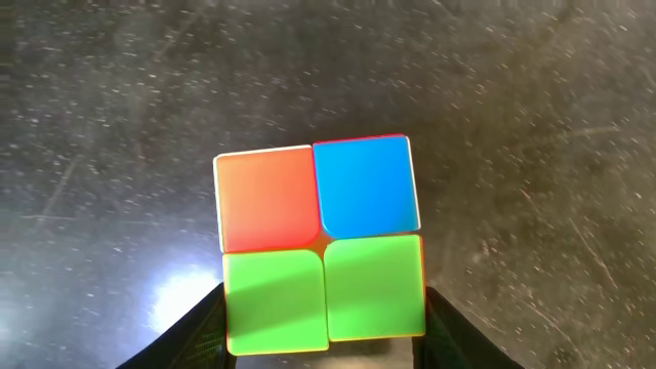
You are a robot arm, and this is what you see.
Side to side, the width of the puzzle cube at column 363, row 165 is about 2.4 cm.
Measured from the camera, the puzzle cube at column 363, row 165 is 8.4 cm away.
